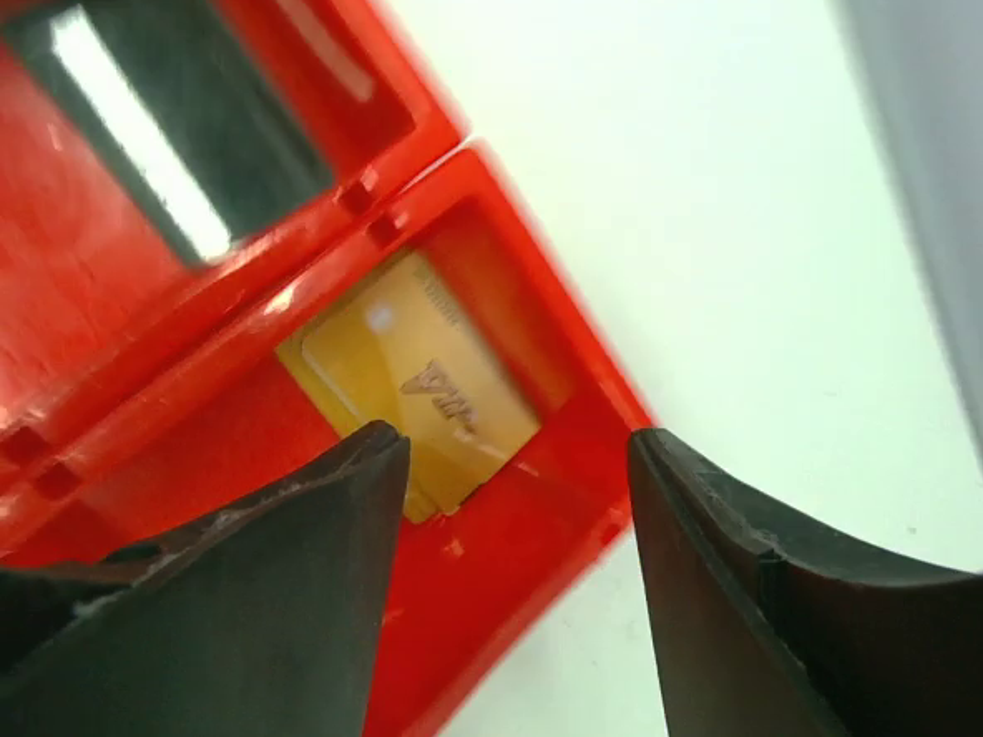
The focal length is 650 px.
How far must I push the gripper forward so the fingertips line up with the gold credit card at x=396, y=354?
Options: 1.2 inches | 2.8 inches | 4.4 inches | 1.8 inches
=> 2.8 inches
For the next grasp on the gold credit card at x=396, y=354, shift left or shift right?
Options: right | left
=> left
